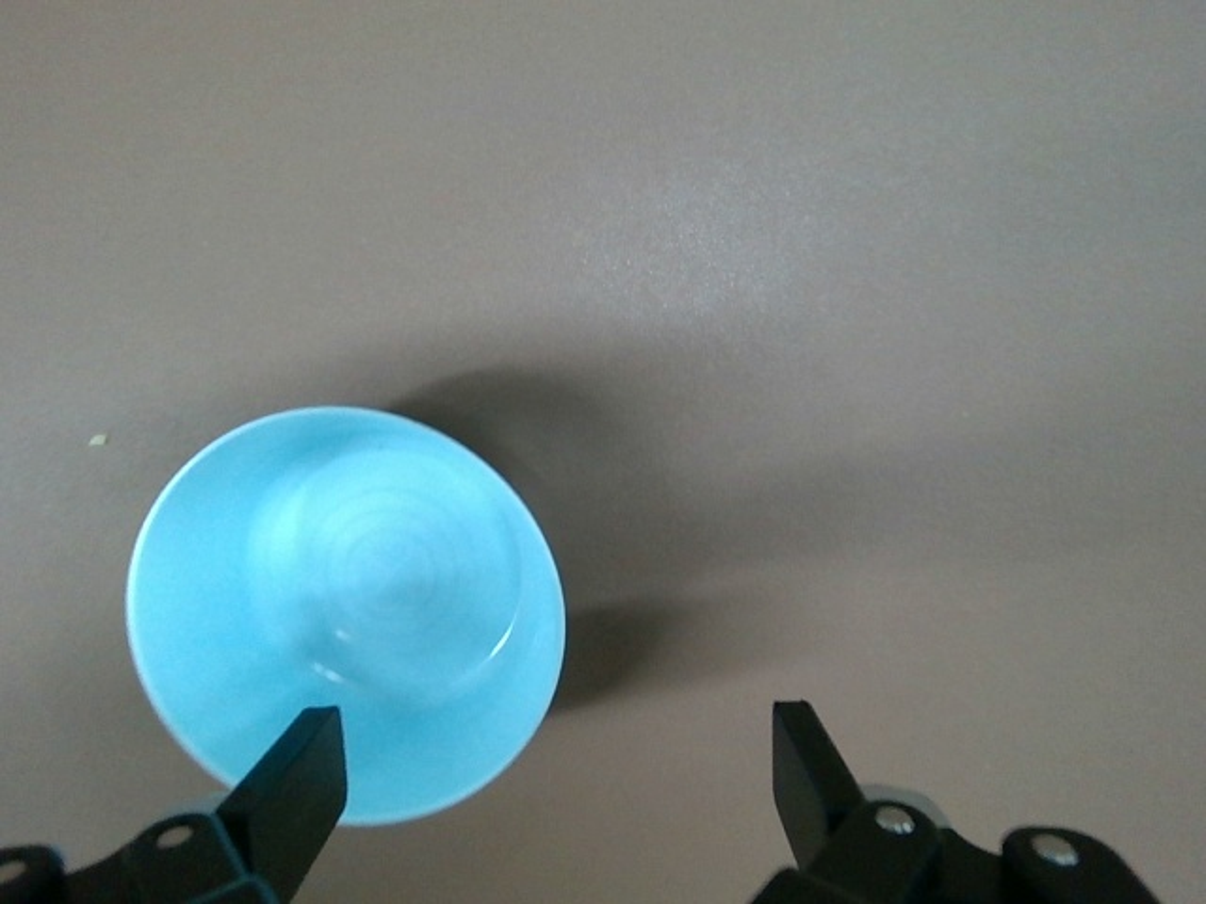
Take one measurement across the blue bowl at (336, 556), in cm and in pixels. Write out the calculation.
Actual size ≈ 12.1 cm
Edge pixels: (139, 540), (554, 682)
Apparent size = √((554 - 139)² + (682 - 540)²) = 439 px
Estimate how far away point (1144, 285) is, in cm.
22.4
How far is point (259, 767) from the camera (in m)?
0.124
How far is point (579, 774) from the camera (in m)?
0.251
